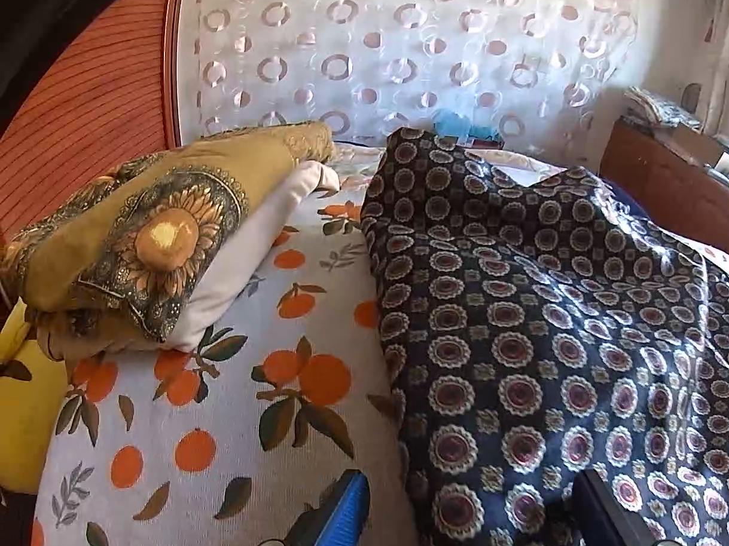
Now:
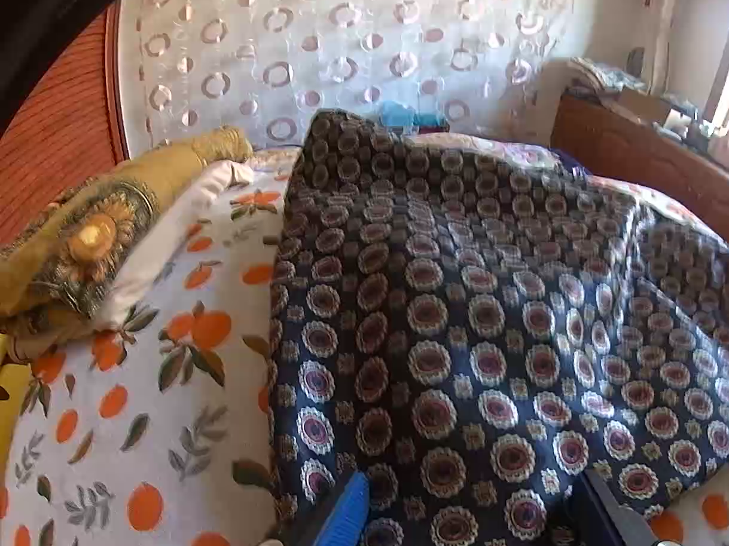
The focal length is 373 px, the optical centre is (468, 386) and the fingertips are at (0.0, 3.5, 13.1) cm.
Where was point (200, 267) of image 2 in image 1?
[295, 291]
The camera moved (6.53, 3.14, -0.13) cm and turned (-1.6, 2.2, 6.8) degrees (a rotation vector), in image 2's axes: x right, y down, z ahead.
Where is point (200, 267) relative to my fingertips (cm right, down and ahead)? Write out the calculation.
In image 1: (295, 291)
Lens distortion: too large to triangulate
Estimated depth ≈ 19.4 cm
Right of the camera ≈ -18.2 cm
Down from the camera ≈ -8.0 cm
From the fingertips = (right, down, depth) - fingertips = (-18.2, -8.0, 19.4) - (0.0, 3.5, 13.1) = (-18.2, -11.5, 6.3) cm
If I closed now, would that point be between the fingertips? no
